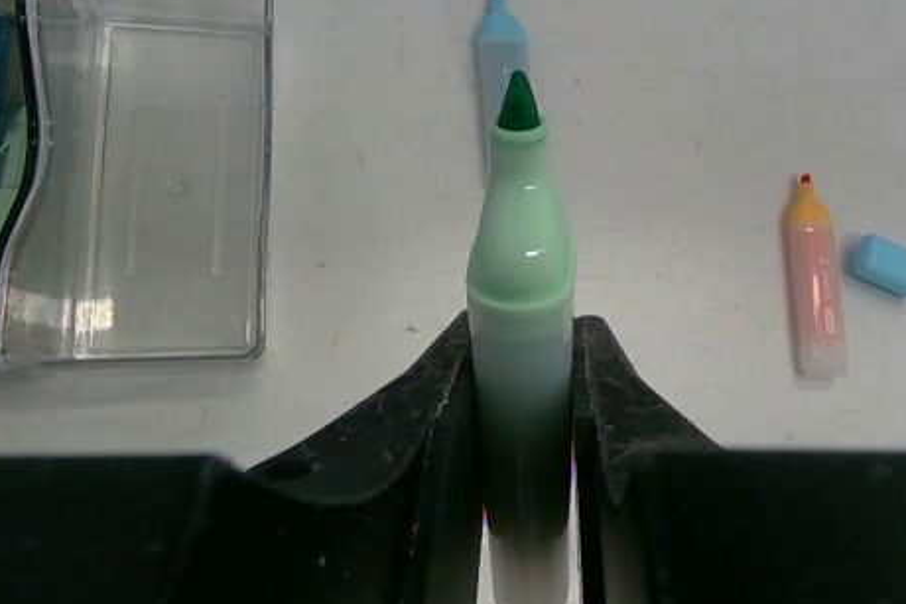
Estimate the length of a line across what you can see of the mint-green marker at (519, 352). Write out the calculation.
Real size ~ 1.4 cm
Edge pixels: (473, 352), (572, 352)
Size in the image = 572 - 473 = 99 px
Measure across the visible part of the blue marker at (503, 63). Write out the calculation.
Real size ~ 2.4 cm
Edge pixels: (478, 65), (527, 62)
Size in the image = sqrt((527 - 478)**2 + (65 - 62)**2) = 49 px
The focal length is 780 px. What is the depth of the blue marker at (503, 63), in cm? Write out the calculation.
Distance from the camera = focal length * real size / size in the image = 780 * 2.4 / 49 = 38.2 cm
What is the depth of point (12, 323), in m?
0.29
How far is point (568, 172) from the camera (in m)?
0.37
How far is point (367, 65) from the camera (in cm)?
35.8
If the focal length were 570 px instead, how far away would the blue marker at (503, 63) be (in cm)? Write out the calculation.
Distance from the camera = focal length * real size / size in the image = 570 * 2.4 / 49 = 27.9 cm
